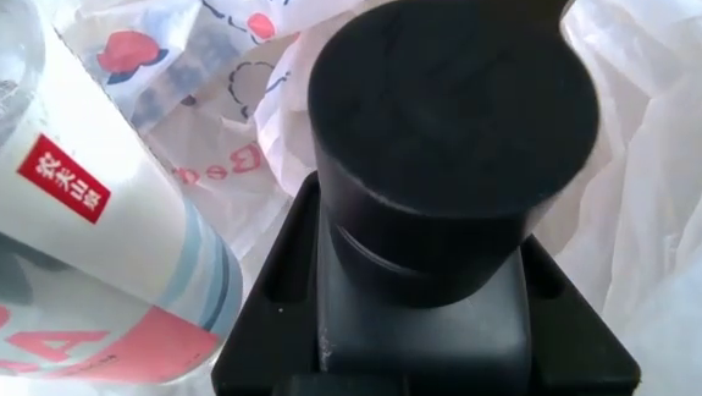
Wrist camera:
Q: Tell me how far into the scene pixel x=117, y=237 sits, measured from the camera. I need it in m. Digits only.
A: 0.071
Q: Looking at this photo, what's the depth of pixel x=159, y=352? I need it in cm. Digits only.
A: 10.4
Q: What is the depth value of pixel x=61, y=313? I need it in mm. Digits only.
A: 69
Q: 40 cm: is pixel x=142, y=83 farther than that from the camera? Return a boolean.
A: False
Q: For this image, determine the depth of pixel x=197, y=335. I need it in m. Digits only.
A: 0.114
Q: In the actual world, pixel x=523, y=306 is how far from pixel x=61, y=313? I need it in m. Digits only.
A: 0.081
